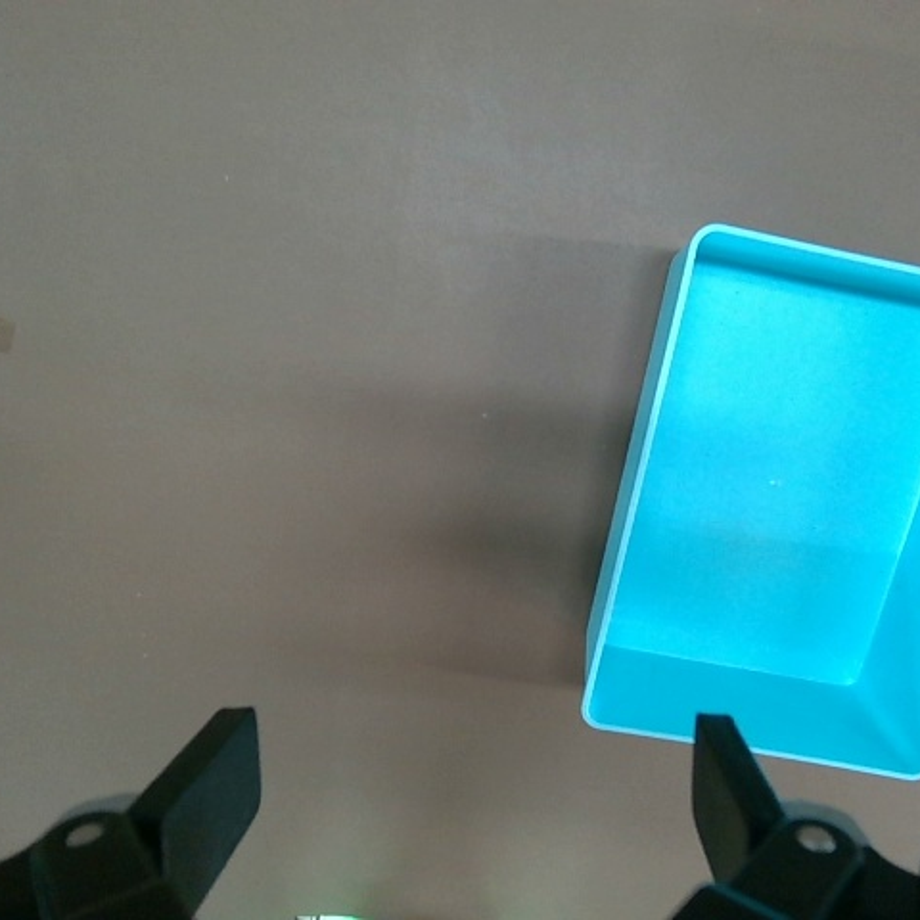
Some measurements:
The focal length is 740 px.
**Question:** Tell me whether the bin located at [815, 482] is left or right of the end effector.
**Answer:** For the bin located at [815, 482], it's right.

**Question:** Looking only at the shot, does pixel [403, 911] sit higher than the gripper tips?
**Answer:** No.

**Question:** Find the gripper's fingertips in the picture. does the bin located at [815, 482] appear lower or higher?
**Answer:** The bin located at [815, 482] is higher in the picture.

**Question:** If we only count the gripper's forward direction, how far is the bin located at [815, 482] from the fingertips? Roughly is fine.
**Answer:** About 378 mm.

